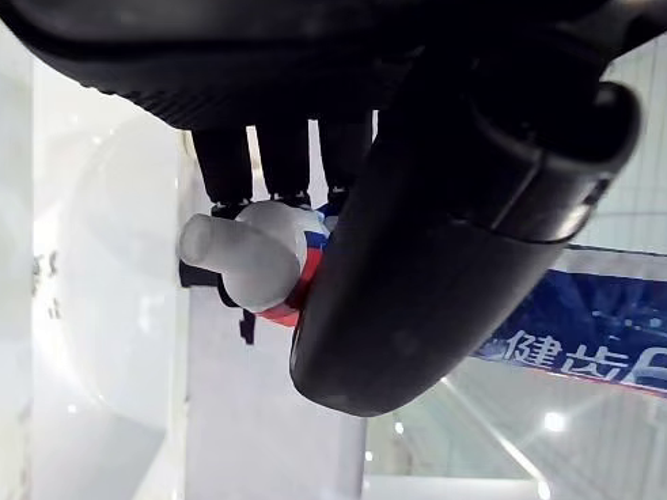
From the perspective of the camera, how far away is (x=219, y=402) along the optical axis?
0.65 m

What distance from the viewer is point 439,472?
69.4 centimetres

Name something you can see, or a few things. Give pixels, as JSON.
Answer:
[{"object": "white cap", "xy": [239, 256]}, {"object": "tube", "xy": [621, 340]}]

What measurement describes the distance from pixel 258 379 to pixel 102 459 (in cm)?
24.4

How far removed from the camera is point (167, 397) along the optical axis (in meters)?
0.54

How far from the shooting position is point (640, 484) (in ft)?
2.39

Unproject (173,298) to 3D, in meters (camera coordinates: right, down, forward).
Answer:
(-0.217, 0.066, 0.545)

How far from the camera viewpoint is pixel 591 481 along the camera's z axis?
0.72 meters

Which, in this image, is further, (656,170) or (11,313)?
(656,170)

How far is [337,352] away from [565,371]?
80mm

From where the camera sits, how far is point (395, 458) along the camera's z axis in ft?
2.25

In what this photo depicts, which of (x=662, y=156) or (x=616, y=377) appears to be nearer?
(x=616, y=377)

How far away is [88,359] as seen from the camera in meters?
0.51

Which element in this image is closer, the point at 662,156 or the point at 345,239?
the point at 345,239

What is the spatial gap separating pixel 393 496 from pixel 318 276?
751 mm

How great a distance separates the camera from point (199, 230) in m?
0.11

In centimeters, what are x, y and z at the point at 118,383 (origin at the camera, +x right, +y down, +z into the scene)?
(-28.0, 17.5, 52.1)

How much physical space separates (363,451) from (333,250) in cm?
70.6
